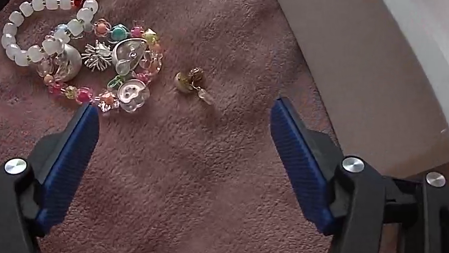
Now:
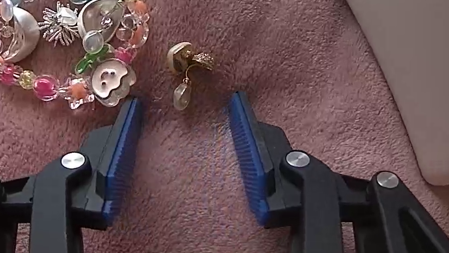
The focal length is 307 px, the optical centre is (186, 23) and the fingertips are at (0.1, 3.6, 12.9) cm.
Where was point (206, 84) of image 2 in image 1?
[199, 101]
